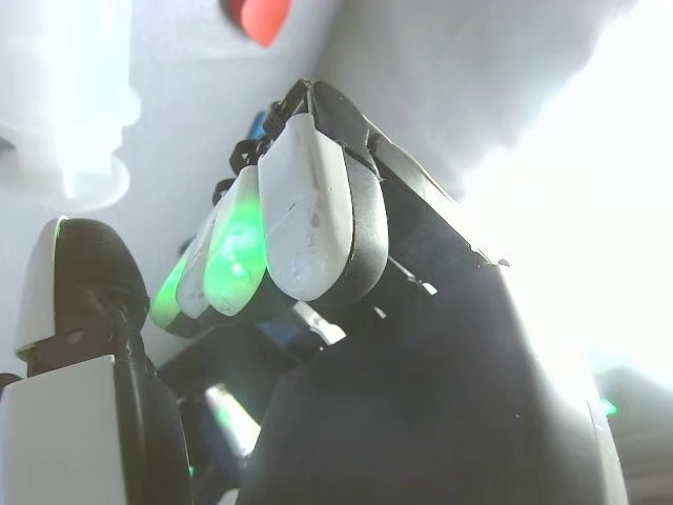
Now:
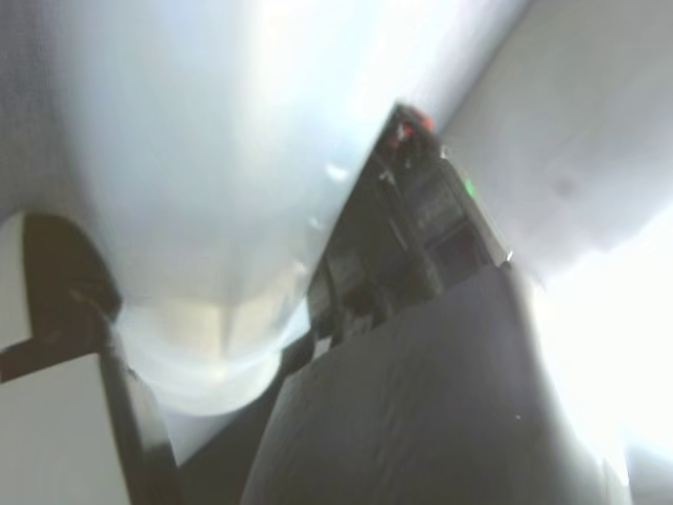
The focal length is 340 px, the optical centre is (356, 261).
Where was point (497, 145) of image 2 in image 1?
[398, 29]
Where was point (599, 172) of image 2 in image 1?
[490, 58]
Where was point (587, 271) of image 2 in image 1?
[483, 165]
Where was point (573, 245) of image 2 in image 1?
[470, 138]
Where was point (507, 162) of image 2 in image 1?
[408, 48]
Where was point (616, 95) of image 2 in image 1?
out of view
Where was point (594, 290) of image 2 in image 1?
[490, 185]
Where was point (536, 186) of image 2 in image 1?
[435, 75]
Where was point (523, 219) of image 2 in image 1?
[425, 111]
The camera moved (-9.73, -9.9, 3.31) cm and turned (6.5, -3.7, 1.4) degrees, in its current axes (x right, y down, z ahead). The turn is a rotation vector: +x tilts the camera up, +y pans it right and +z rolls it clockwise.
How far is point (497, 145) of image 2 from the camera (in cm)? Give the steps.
Same point in image 1: (398, 29)
Lens distortion: small
With the camera's turn undone = (398, 29) rotated by (-6.5, 3.7, -1.4) degrees = (412, 79)
Shift in x = 412 - 497 = -85 px
Pixels from centre = 412 - 356 = 56 px
Depth = (focal length * move right - pixels from centre * move ahead) / shift = (340 * (-9.73) - 56 * 3.31) / (-85) = (-3308.2 - 185.36) / (-85) = -3493.56 / (-85) = 41.1 cm
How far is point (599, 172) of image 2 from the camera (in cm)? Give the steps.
Same point in image 1: (490, 58)
Lens distortion: small
With the camera's turn undone = (490, 58) rotated by (-6.5, 3.7, -1.4) degrees = (503, 99)
Shift in x = 503 - 599 = -96 px
Pixels from centre = 503 - 356 = 147 px
Depth = (focal length * move right - pixels from centre * move ahead) / shift = (340 * (-9.73) - 147 * 3.31) / (-96) = (-3308.2 - 486.57) / (-96) = -3794.77 / (-96) = 39.5 cm
